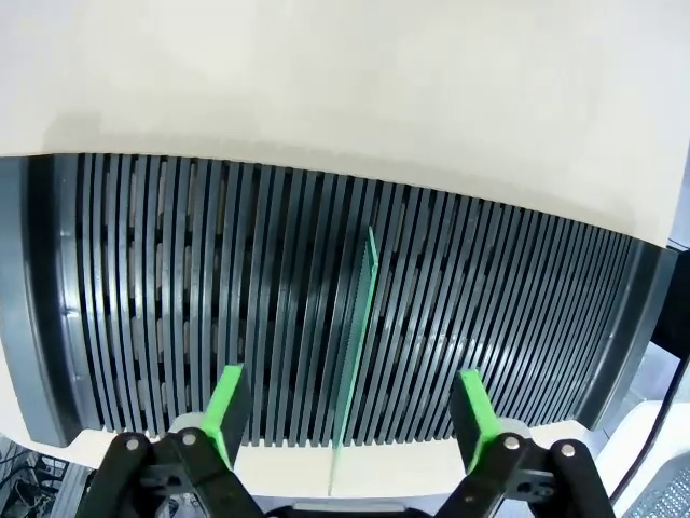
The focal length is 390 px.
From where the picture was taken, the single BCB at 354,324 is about 8.7 inches away.
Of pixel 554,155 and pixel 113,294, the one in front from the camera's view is pixel 113,294.
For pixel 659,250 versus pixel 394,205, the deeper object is pixel 659,250.
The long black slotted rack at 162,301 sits 7.7 inches from the camera.
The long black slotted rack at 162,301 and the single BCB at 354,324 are 4.3 inches apart.
